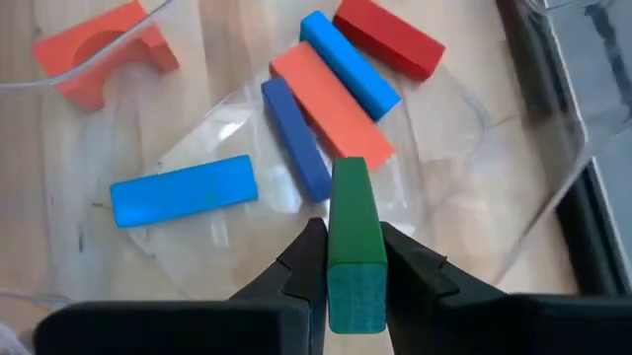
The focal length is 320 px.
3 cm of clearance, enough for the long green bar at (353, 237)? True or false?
True.
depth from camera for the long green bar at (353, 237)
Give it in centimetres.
8.6
